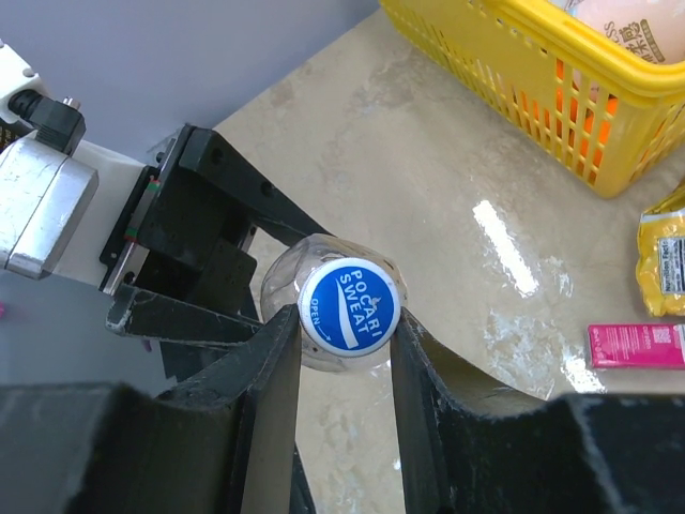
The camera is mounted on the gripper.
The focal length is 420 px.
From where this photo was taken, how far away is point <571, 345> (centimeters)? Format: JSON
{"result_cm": 40.4}
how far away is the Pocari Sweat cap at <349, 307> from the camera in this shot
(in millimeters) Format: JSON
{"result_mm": 126}
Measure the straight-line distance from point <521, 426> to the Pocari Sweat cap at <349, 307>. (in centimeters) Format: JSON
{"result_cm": 8.5}
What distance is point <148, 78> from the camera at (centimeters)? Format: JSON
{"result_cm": 63.0}
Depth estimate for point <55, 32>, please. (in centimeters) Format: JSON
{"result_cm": 53.8}
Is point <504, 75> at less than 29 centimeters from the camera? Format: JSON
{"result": false}
